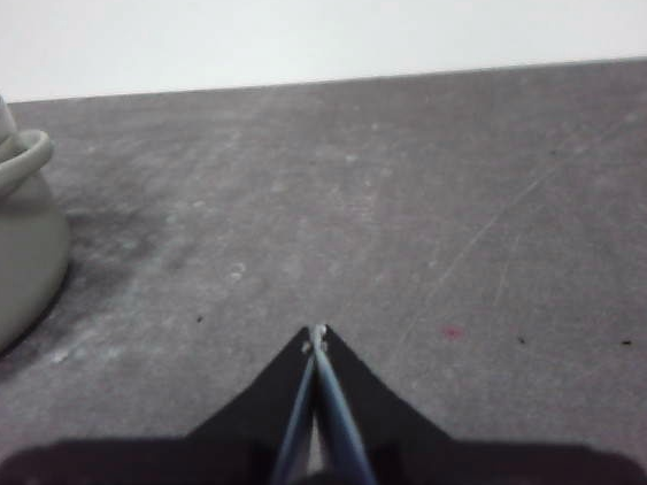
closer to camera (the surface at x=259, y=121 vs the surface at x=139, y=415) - The surface at x=139, y=415
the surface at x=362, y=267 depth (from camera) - 37cm
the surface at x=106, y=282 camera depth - 39cm
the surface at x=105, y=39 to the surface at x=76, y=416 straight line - 69cm
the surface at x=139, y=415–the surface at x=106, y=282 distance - 14cm
